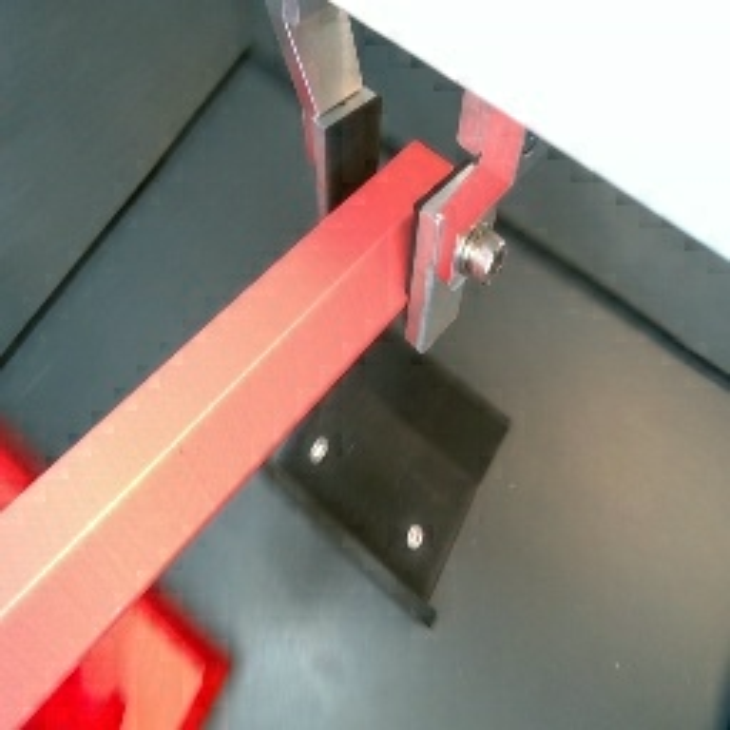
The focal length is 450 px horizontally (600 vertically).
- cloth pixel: No cloth in view.
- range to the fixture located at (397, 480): 11.7 inches.
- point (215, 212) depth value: 14.5 inches.
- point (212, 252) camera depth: 14.1 inches.
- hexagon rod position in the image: (229, 429)
